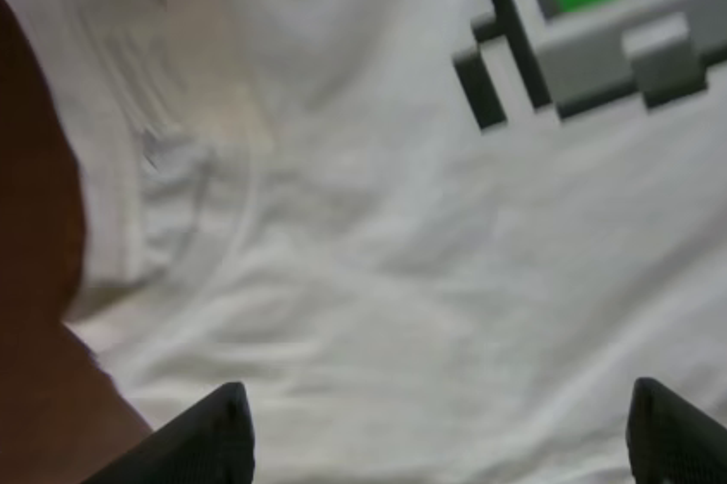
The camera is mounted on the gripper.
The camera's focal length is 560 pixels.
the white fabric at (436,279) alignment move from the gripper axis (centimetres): left by 0.2 / down by 3.7
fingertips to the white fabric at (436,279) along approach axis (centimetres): 9.7
